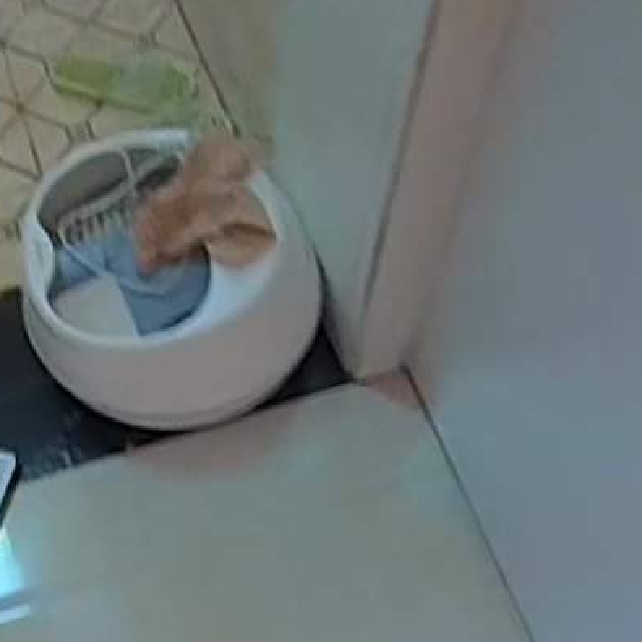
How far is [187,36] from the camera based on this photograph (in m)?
1.788

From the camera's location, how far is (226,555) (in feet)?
4.697

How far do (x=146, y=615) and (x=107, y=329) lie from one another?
376 millimetres

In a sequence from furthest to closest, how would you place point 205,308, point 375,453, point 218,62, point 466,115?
point 218,62 → point 375,453 → point 205,308 → point 466,115

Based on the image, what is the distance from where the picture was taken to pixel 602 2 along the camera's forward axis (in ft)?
3.929

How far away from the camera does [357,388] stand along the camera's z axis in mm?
1477

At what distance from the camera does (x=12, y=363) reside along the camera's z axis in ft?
4.692

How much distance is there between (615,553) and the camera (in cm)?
135.1

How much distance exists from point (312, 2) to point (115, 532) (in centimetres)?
69.1

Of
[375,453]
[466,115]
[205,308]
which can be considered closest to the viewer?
[466,115]

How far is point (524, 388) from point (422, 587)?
27.3 centimetres

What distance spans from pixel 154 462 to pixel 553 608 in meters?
0.510

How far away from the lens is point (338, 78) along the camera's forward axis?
122.5 cm

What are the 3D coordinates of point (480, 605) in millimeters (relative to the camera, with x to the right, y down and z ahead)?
(184, 335, 1366)

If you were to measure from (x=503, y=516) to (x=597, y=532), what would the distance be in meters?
0.107

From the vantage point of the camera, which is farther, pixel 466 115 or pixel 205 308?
pixel 205 308

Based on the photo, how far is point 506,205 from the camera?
1.344 metres

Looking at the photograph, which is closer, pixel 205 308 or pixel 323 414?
pixel 205 308

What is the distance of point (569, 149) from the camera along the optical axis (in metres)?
1.298

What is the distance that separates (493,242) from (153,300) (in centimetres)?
41.1

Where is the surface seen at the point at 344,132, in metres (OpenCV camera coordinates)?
(0.025, -0.212, 1.249)

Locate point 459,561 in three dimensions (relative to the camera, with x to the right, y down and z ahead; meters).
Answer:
(0.163, 0.289, 1.388)

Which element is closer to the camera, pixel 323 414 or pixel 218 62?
pixel 323 414
